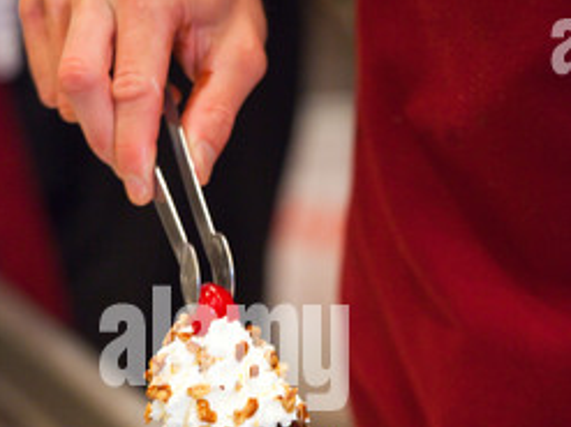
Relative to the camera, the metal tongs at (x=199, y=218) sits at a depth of one hundred eight centimetres.
